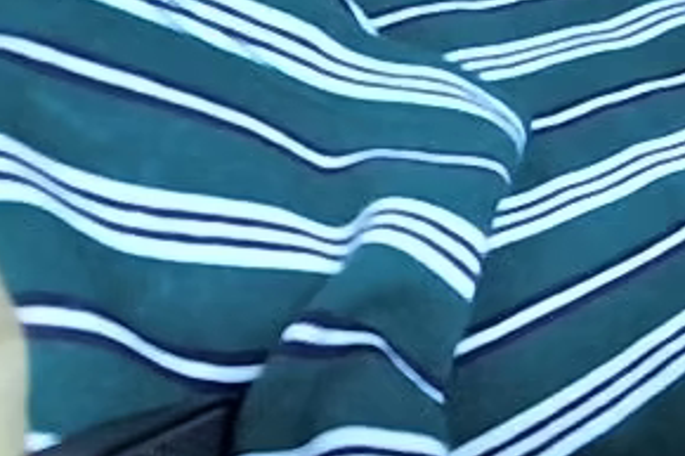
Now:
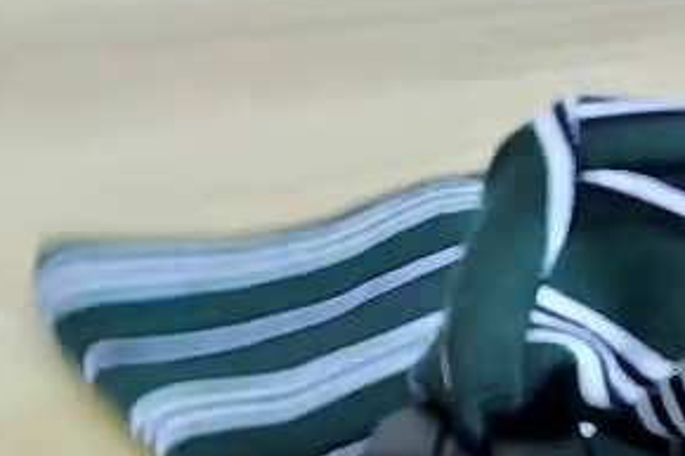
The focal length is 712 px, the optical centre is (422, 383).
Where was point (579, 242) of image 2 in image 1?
moved
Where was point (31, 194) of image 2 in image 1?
out of view
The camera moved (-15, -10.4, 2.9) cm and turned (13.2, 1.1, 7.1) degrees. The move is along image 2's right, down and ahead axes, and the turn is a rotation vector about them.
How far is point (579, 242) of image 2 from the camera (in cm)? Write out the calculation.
In image 1: it moved, so can't triangulate
Estimated depth ≈ 9.2 cm
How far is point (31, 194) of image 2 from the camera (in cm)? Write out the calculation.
In image 1: out of view, so can't triangulate
Estimated depth ≈ 17.1 cm
